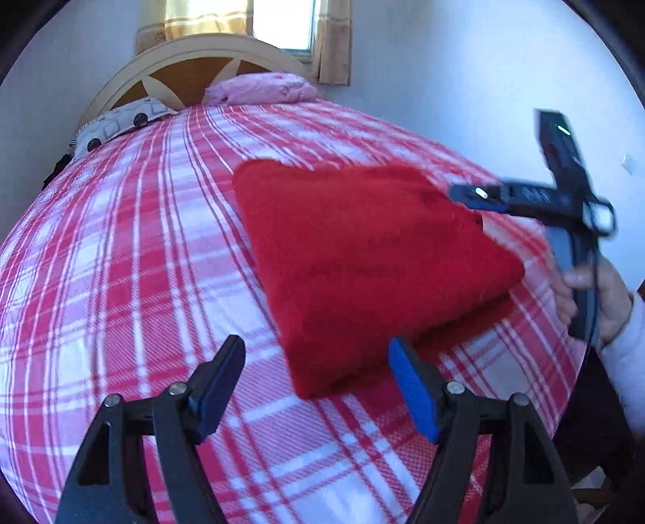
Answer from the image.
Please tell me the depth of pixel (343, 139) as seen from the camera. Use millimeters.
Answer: Pixel (343, 139) sits about 553 millimeters away.
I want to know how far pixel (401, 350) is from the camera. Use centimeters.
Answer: Close to 9.9 centimeters.
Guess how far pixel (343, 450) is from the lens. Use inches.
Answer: Close to 4.6 inches.
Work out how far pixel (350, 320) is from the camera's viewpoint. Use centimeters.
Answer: 14.0 centimeters or so.
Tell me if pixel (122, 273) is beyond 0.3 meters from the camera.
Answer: No
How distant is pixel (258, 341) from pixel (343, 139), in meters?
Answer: Somewhere around 0.559 meters.
